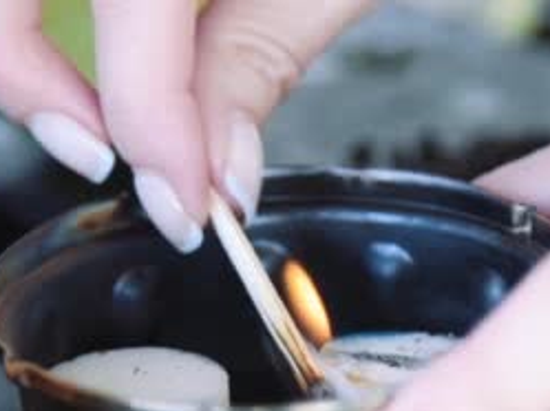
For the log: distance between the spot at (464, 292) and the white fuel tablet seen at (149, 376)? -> 5.3 centimeters
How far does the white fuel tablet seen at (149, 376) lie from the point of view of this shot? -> 41.8 centimeters
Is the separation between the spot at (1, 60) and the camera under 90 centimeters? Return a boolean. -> True
